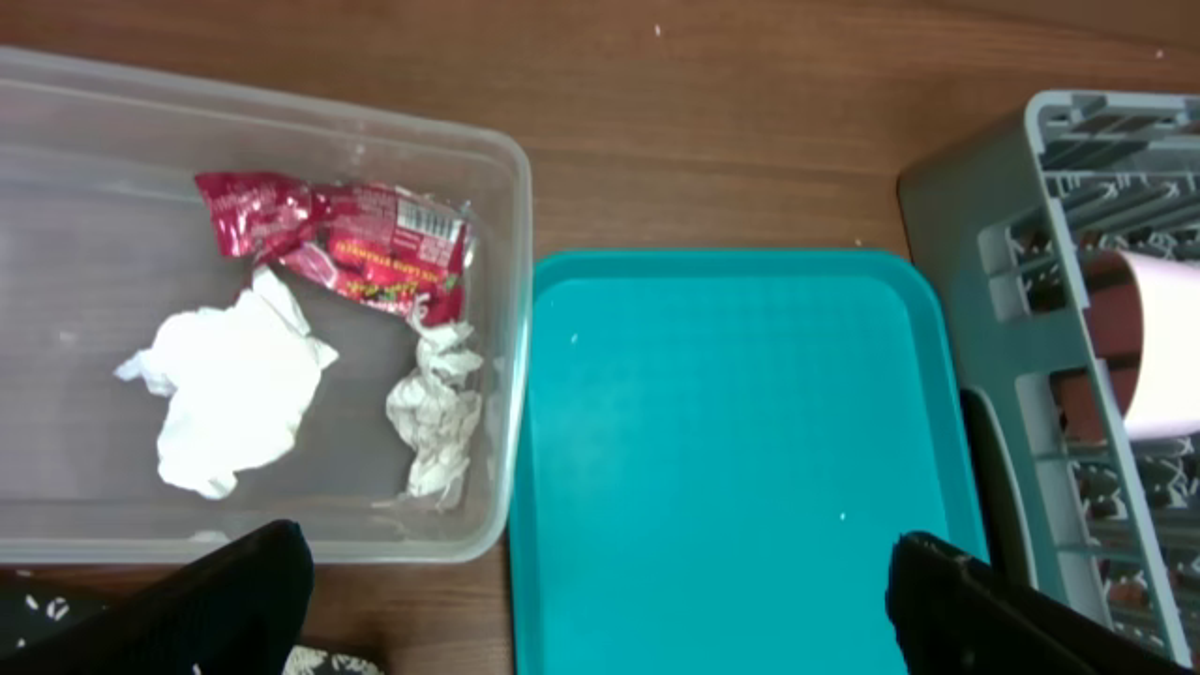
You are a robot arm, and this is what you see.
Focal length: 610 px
To drag the red wrapper at pixel (364,237) across to the teal tray at pixel (743,443), does it go up or down in the image? Answer: down
Across the image, toward the red wrapper at pixel (364,237), which way does the teal tray at pixel (743,443) need to go? Left or right? Answer: left
Is the 0.03 meters finger gap too small to fit the red wrapper at pixel (364,237)? (Y/N) Answer: Y.
